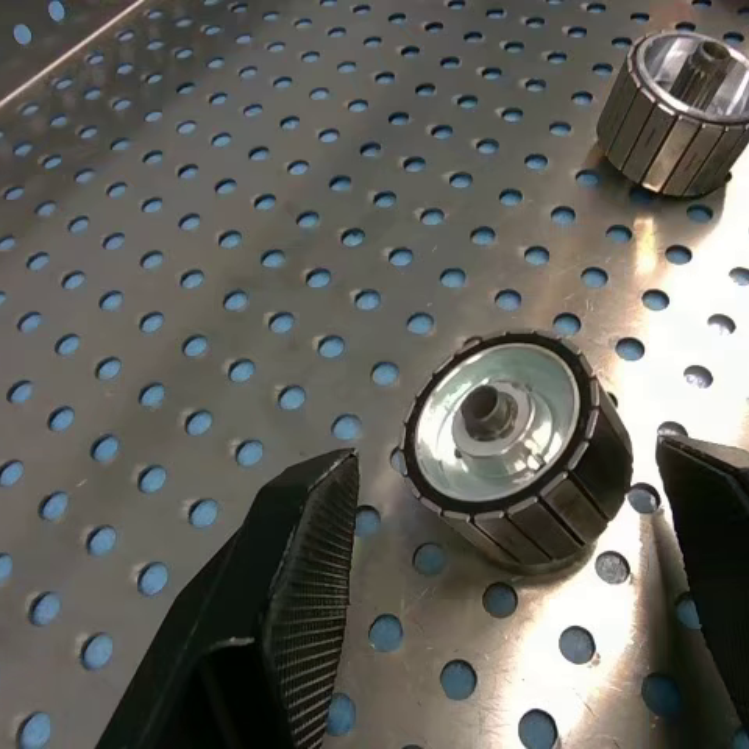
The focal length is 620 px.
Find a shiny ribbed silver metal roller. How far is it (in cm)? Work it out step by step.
Position in the image: (690, 100)
Endpoints: (646, 187), (719, 42)
Span in pixels = sqrt((719 - 646)^2 + (187 - 42)^2) = 162 px
True span ≈ 3.9 cm
Depth = focal length * true span / span in pixels = 620 * 3.9 / 162 = 14.9 cm
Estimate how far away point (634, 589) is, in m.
0.11
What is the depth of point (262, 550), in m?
0.07
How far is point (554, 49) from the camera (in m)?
0.21
